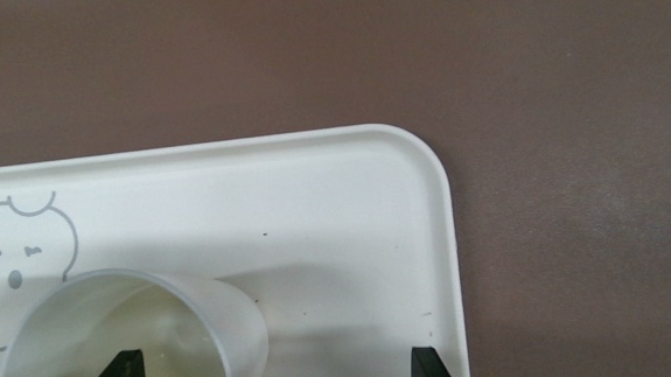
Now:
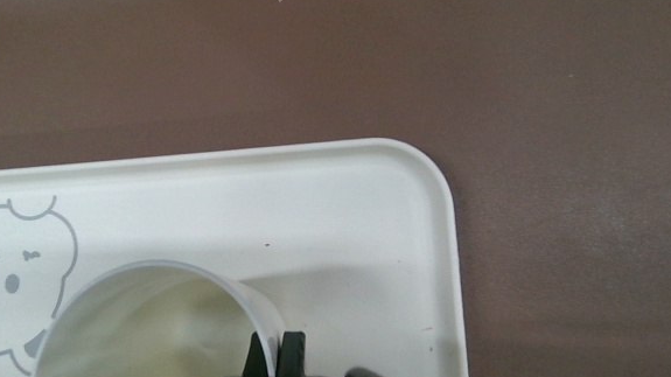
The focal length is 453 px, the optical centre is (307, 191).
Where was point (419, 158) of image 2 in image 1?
[414, 143]
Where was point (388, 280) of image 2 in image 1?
[386, 266]
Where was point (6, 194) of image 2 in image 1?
[6, 191]
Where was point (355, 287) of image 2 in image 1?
[353, 274]
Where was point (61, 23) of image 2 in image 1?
[54, 19]
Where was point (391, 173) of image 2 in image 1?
[387, 158]
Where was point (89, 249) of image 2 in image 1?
[88, 243]
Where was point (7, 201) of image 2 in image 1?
[7, 198]
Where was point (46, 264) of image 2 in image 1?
[47, 259]
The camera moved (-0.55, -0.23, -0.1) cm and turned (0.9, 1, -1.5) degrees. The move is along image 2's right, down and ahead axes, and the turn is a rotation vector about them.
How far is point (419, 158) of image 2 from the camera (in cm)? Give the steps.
Same point in image 1: (414, 143)
Lens distortion: small
Corrected for the turn = (414, 143) rotated by (-0.9, -1, 1.5) degrees = (407, 153)
Disparity in x = 407 - 419 = -12 px
Pixels from centre = 407 - 307 = 100 px
Depth = (focal length * move right - pixels from centre * move ahead) / disparity = (453 * (-0.55) - 100 * (-0.1)) / (-12) = (-249.15 - (-10)) / (-12) = -239.15 / (-12) = 19.9 cm
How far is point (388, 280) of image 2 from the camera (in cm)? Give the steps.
Same point in image 1: (386, 266)
Lens distortion: small
Corrected for the turn = (386, 266) rotated by (-0.9, -1, 1.5) degrees = (376, 275)
Disparity in x = 376 - 388 = -12 px
Pixels from centre = 376 - 307 = 69 px
Depth = (focal length * move right - pixels from centre * move ahead) / disparity = (453 * (-0.55) - 69 * (-0.1)) / (-12) = (-249.15 - (-6.9)) / (-12) = -242.25 / (-12) = 20.2 cm
